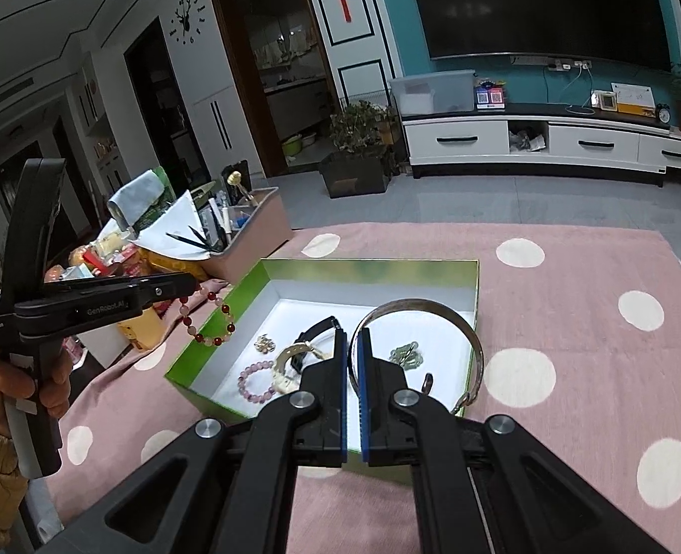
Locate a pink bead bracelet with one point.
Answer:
[256,382]

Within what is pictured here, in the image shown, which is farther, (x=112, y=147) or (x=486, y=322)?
(x=112, y=147)

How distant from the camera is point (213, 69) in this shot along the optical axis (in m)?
2.126

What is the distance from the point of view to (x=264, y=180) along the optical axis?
8.802ft

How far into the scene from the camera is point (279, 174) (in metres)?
2.744

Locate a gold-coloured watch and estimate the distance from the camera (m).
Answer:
(281, 379), 0.272 m

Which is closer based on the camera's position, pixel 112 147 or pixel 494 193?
pixel 494 193

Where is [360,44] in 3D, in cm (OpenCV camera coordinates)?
(11.3, -150.5, 159.8)

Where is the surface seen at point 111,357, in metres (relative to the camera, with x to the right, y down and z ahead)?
(-0.404, 0.147, 0.420)

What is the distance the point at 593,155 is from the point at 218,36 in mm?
2912

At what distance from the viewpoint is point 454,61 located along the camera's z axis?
146.0 centimetres

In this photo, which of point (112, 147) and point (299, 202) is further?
point (112, 147)

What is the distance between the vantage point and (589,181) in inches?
49.85

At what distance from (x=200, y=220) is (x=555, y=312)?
62.0 centimetres

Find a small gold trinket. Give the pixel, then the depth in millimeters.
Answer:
[264,343], 362 millimeters

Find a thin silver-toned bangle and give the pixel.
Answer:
(434, 307)

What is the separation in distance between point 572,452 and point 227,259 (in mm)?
517

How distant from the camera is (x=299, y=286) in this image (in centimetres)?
40.5

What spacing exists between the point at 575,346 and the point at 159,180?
0.823 m

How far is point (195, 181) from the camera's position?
11.851 ft

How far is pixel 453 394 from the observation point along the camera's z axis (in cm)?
25.6
